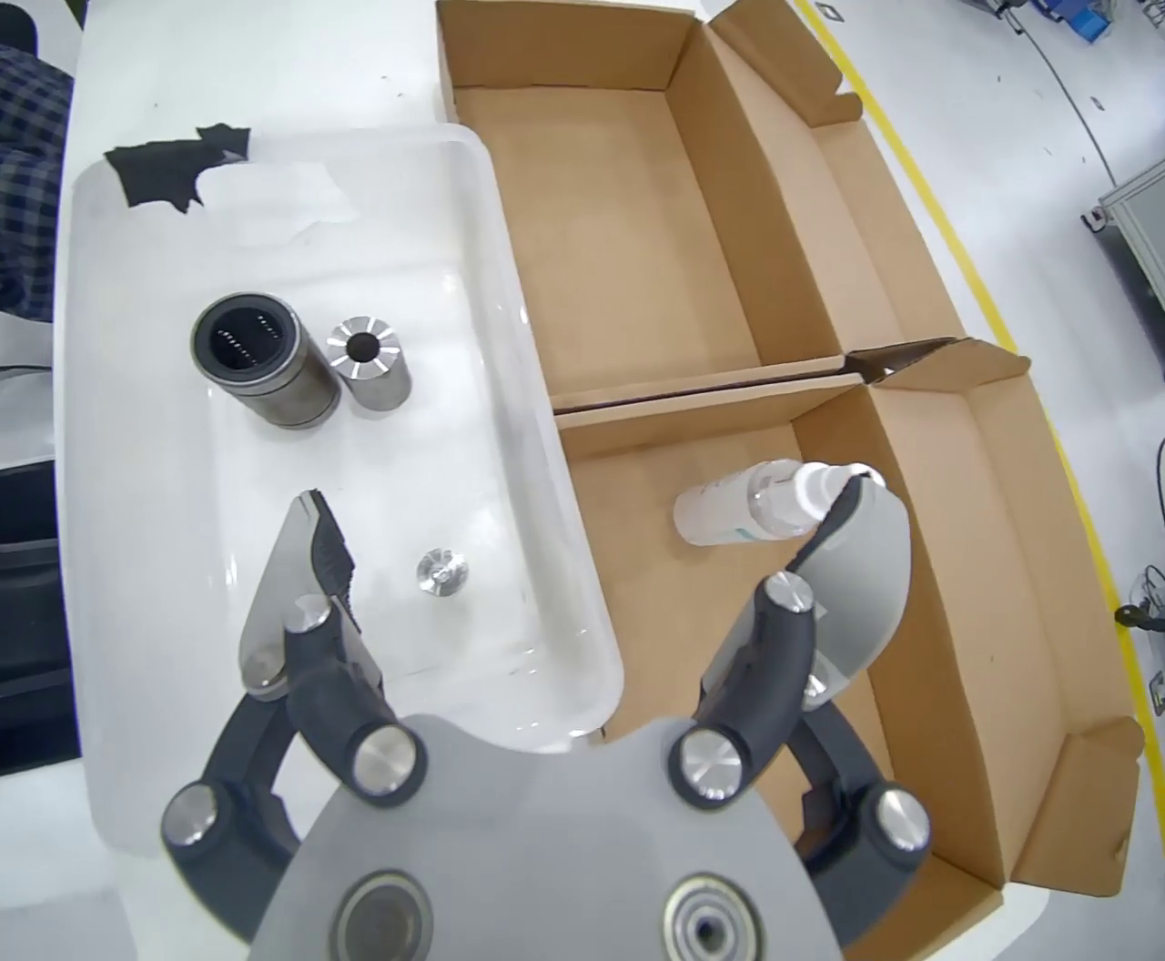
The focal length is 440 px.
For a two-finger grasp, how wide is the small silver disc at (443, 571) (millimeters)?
26 mm
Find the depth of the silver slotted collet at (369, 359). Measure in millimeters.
244 mm
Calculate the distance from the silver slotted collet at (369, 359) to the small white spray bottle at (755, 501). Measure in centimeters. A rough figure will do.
22 cm
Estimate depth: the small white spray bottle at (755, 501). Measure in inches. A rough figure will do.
8 in
